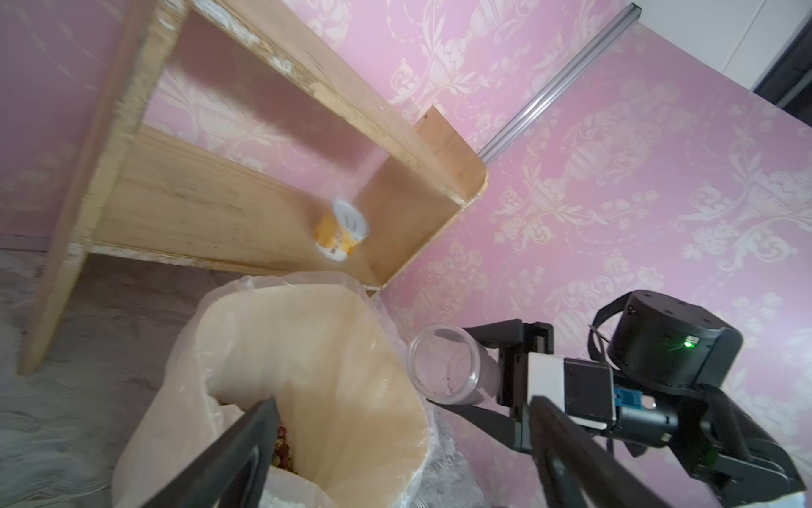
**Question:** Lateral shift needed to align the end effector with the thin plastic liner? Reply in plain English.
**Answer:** For the thin plastic liner: 13.4 cm left.

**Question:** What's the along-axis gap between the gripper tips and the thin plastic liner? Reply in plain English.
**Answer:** 20.8 cm along the approach axis.

